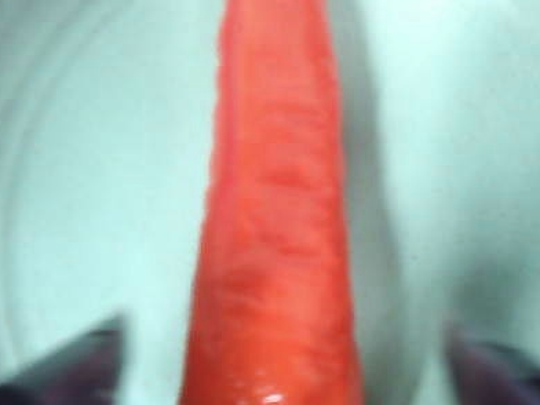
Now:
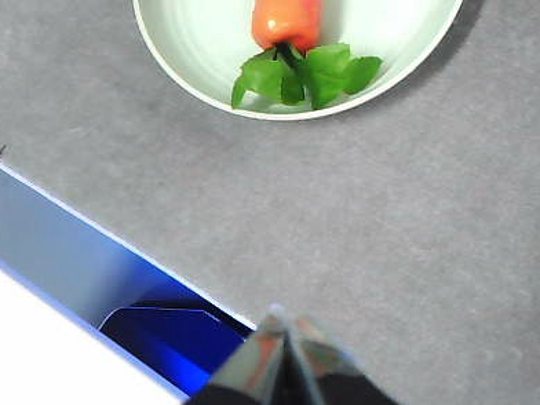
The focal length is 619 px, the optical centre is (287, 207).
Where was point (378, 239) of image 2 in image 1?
out of view
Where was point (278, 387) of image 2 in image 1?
on the gripper
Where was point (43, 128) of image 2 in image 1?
out of view
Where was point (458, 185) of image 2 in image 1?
out of view
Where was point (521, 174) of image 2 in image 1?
out of view
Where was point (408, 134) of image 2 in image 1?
out of view
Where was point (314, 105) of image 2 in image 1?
out of view
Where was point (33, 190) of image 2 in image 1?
out of view
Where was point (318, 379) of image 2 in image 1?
on the gripper
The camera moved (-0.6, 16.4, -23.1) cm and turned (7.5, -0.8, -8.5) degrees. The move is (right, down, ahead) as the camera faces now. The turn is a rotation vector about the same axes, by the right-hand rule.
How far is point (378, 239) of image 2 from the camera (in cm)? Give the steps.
In image 1: out of view, so can't triangulate
Depth by eye ≈ 33.7 cm
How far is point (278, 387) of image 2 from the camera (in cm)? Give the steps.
In image 1: it moves with the camera, so can't triangulate
Depth by eye ≈ 11.1 cm
